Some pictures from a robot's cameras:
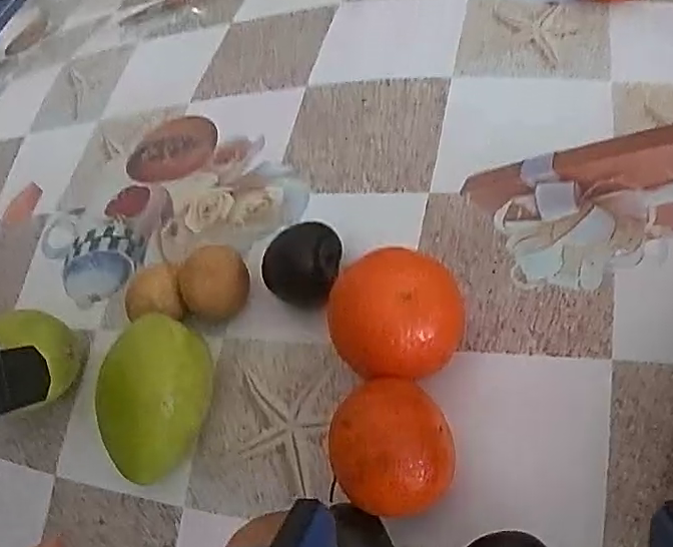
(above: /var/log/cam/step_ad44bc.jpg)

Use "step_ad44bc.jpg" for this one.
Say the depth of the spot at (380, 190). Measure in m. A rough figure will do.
0.23

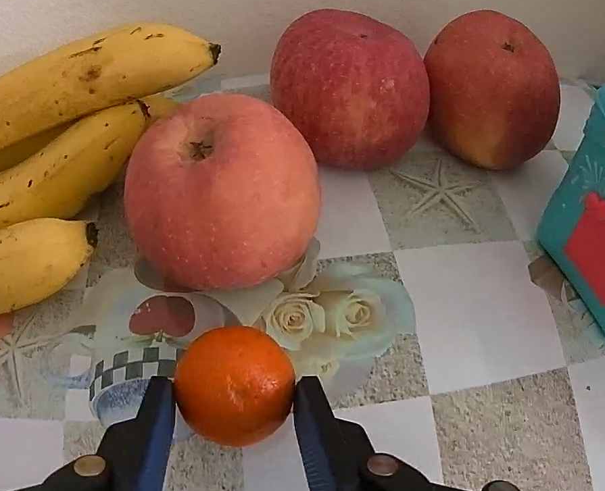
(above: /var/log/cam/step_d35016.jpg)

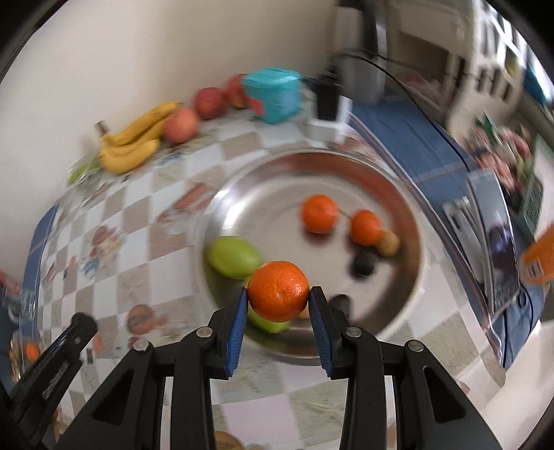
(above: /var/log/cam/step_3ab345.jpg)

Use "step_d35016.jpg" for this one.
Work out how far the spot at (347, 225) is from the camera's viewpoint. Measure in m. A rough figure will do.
0.18

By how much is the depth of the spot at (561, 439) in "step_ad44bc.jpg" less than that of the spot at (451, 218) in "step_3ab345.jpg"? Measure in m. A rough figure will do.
0.04

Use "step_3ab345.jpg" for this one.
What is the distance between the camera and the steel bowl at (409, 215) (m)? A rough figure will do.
0.19

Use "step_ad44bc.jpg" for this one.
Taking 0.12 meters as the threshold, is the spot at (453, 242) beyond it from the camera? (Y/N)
Y

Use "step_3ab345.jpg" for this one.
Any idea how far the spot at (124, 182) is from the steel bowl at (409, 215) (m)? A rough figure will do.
0.47

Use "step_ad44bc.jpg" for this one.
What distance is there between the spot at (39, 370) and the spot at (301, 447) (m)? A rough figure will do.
0.10

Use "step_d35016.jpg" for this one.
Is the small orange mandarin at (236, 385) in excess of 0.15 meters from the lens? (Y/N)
N

